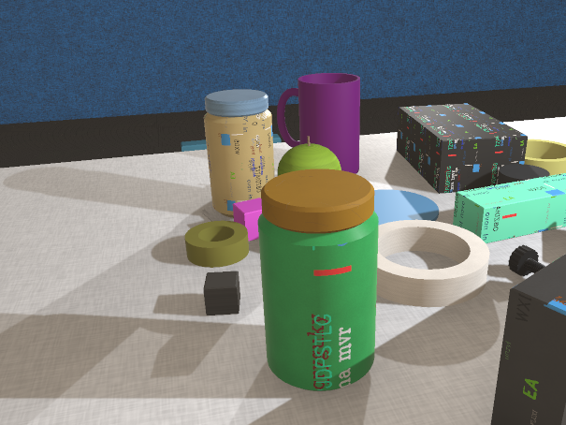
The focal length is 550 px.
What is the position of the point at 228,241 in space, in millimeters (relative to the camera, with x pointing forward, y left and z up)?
(483, 47, -25)

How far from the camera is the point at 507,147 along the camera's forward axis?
59.8 cm

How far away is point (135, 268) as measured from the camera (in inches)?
19.18

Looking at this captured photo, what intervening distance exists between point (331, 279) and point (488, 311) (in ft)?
0.55

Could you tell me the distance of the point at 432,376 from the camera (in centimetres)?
34.0

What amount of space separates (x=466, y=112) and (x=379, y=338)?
0.42m

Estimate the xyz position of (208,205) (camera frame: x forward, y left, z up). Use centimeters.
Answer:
(60.9, 8.1, 0.8)

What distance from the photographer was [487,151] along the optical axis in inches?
23.53

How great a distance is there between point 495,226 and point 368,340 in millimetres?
227

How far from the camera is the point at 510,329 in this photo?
0.27m

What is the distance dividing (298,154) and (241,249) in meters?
0.13

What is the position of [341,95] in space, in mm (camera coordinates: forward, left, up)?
(629, -67, 134)

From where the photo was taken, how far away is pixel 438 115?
27.15 inches

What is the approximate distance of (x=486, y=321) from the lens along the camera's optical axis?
38.9 centimetres

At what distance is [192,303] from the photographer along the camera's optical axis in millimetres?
431

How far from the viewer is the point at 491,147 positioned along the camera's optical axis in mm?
596

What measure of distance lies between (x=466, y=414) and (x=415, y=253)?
0.641 ft
